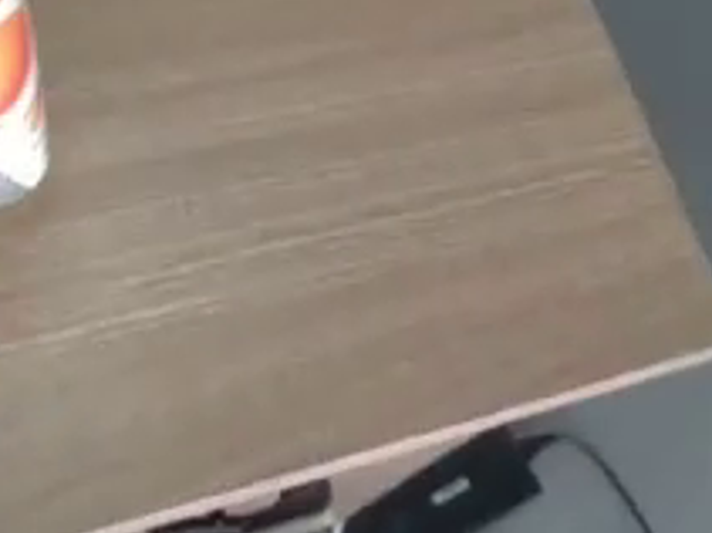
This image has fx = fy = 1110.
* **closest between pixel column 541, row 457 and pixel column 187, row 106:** pixel column 187, row 106
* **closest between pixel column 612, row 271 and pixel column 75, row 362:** pixel column 75, row 362
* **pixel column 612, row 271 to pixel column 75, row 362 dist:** 7.8 in
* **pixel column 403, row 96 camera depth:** 16.5 in
